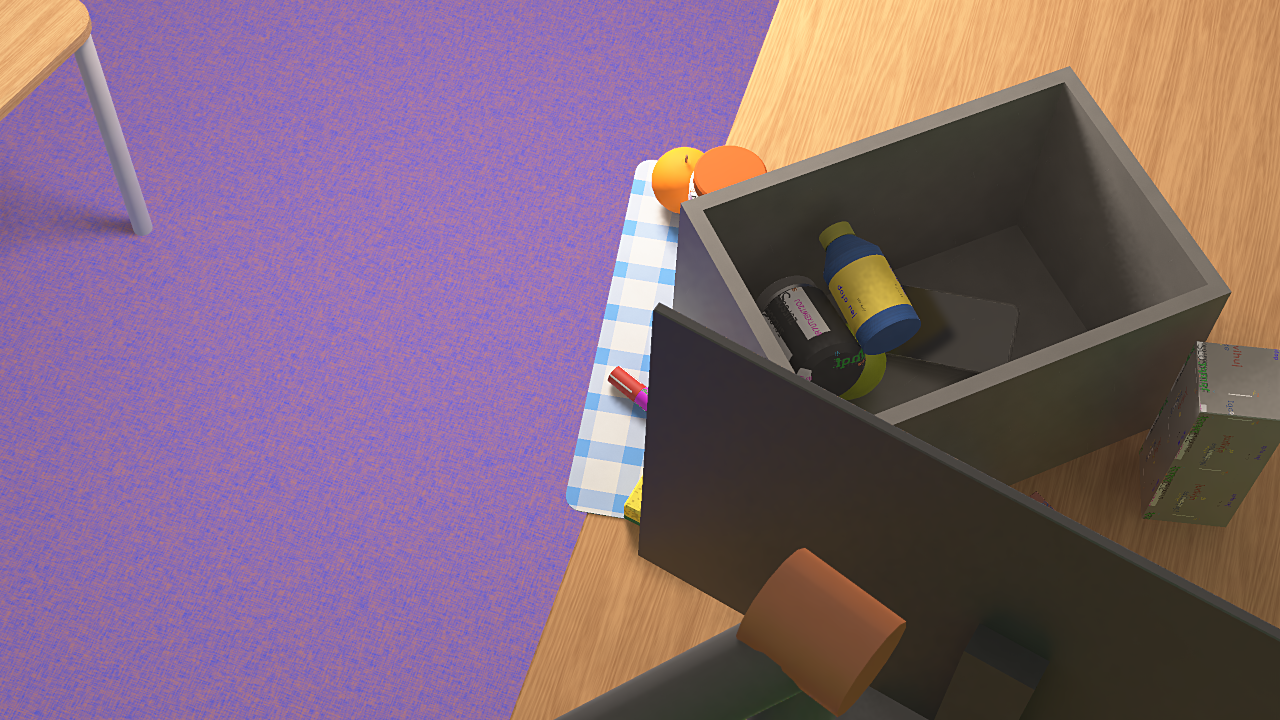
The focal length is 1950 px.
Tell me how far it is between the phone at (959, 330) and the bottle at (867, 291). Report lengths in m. 0.16 m
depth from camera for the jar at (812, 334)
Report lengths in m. 1.68 m
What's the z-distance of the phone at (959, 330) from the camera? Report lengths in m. 1.79 m
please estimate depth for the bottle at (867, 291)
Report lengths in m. 1.67 m
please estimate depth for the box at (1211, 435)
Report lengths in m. 1.61 m
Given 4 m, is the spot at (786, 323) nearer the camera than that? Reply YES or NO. YES
